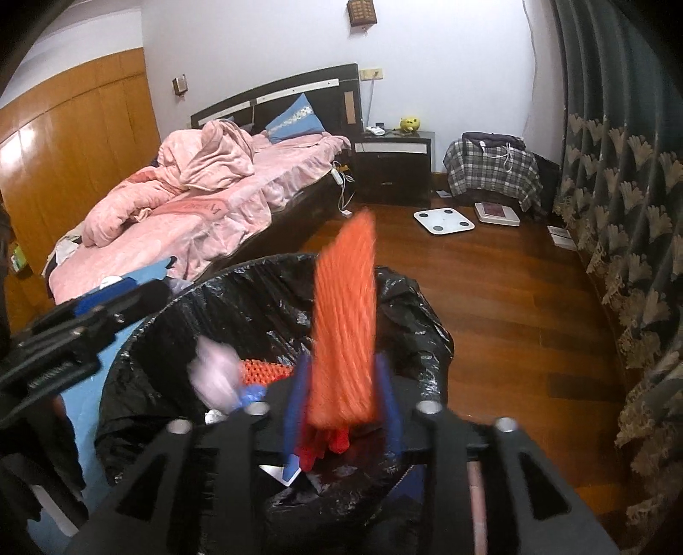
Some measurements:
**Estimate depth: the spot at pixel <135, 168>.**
approximately 90 in

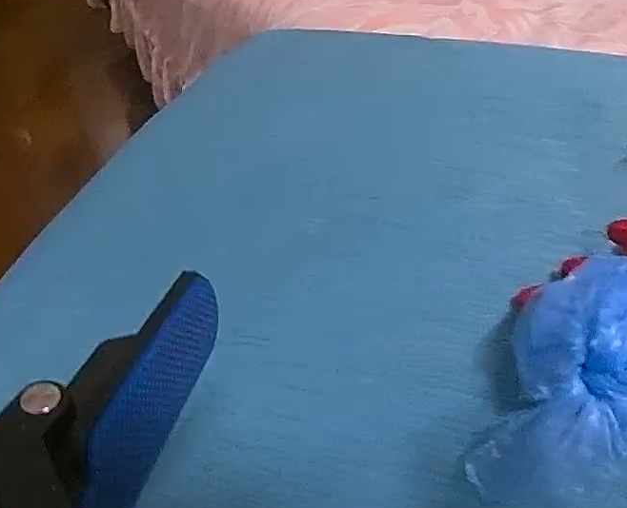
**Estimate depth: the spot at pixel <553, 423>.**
approximately 7 in

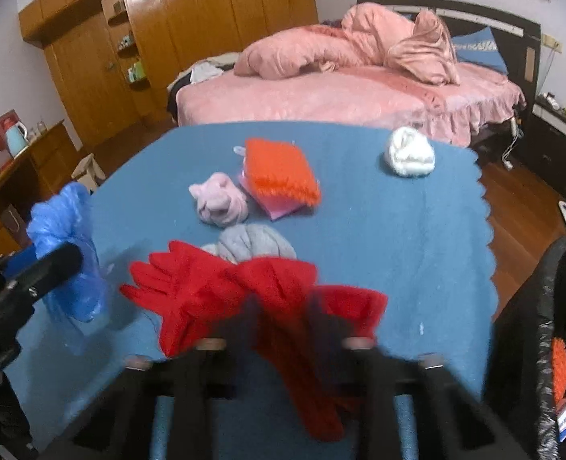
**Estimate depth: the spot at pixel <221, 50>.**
approximately 91 in

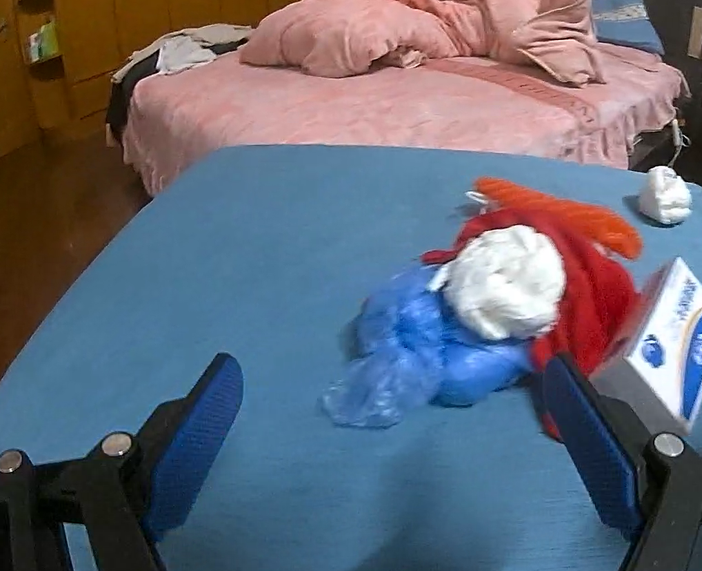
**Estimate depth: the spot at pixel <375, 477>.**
approximately 7 in

